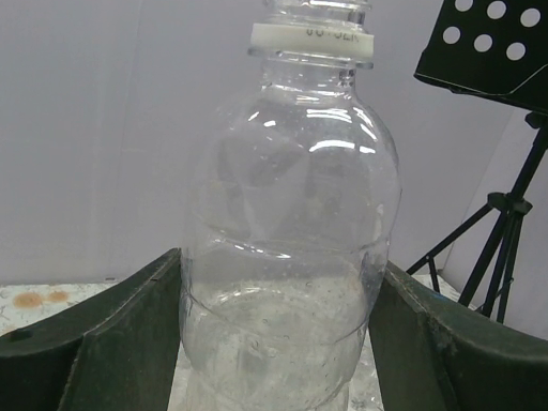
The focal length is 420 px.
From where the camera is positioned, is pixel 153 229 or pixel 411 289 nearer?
pixel 411 289

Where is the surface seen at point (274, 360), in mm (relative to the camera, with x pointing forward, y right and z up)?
(106, 0, -39)

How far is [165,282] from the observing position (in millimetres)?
118

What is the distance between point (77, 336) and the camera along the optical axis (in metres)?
0.074

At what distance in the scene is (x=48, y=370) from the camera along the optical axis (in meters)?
0.060

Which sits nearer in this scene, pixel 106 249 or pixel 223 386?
pixel 223 386

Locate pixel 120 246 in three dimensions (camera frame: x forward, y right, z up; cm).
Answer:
(70.5, -25.7, -6.9)

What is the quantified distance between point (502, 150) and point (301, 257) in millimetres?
976

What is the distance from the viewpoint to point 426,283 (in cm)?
95.9

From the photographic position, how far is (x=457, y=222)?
1009 millimetres

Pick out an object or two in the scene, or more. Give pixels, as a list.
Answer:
- clear bottle (289, 228)

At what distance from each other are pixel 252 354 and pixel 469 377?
5.6 cm

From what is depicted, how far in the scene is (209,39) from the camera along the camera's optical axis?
0.622 m

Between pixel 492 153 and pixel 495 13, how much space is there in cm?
46.8

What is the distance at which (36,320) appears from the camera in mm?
597

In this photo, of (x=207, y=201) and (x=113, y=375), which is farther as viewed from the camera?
(x=207, y=201)

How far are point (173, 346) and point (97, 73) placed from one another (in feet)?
1.819

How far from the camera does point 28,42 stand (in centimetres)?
54.0
